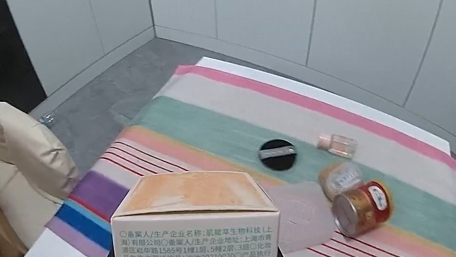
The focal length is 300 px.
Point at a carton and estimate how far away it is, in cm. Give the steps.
Pixel: (195, 237)
Edge pixels: (114, 249), (277, 249)
Size in pixels = 277 - 114 = 163 px
Actual size: about 5.0 cm
Distance = focal length * actual size / size in pixels = 300 * 5.0 / 163 = 9.2 cm
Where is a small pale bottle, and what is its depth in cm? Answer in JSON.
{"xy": [340, 146], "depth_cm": 40.6}
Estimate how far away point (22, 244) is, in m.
0.405
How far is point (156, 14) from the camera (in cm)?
150.5
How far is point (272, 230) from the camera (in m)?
0.085
